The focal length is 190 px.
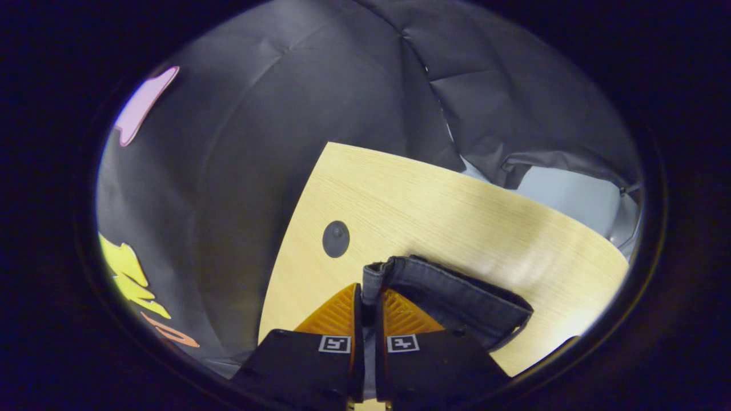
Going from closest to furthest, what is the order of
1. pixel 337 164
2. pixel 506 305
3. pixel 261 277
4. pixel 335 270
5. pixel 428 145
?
1. pixel 506 305
2. pixel 335 270
3. pixel 337 164
4. pixel 261 277
5. pixel 428 145

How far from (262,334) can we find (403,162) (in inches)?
26.62

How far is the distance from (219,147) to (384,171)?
26.3 centimetres

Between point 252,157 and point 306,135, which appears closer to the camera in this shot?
point 252,157

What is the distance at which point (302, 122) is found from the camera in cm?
28.3

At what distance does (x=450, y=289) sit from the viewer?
12.9cm

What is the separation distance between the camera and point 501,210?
0.130 m

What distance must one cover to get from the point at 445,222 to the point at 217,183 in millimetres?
330

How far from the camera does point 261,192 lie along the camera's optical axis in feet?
0.951

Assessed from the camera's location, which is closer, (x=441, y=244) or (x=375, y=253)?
(x=441, y=244)

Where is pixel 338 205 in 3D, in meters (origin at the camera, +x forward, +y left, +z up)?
(0.268, 0.041, 0.008)

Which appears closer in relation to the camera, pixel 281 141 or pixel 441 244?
pixel 441 244

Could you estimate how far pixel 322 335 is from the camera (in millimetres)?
64

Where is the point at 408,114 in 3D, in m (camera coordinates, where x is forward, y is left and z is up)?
(0.413, -0.111, 0.286)

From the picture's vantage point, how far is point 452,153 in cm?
75.6

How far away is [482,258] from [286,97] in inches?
14.86

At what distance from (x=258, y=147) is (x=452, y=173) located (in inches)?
11.47

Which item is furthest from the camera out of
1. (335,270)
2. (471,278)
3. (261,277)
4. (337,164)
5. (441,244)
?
(261,277)

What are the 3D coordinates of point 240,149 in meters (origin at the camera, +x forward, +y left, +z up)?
(0.230, 0.206, 0.112)

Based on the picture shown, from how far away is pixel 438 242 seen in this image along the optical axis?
0.163 m

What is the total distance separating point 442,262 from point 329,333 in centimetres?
12.4

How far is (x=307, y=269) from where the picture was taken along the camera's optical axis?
0.938ft

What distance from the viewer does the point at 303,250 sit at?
11.95 inches
